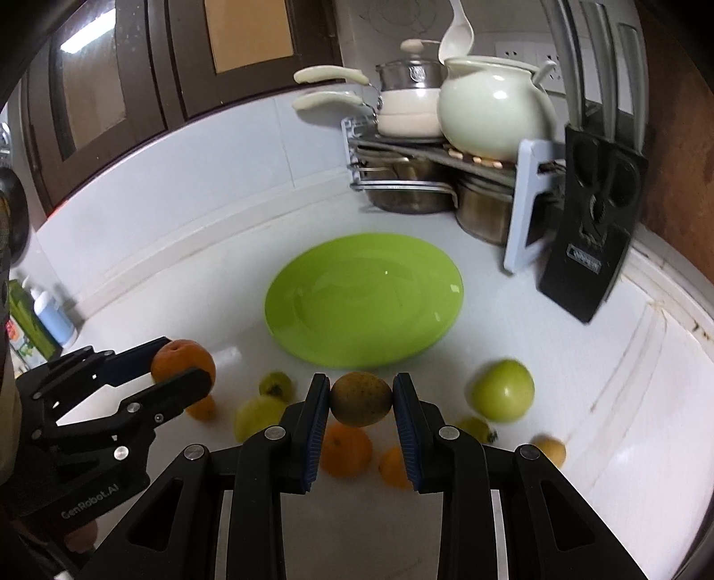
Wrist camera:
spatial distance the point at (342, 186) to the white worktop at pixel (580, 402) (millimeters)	568
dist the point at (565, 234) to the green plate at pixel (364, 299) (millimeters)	238
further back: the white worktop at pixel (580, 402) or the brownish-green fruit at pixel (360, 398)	white worktop
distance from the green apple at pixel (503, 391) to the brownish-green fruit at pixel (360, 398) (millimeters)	114
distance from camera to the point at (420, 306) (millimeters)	279
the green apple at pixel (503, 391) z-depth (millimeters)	164
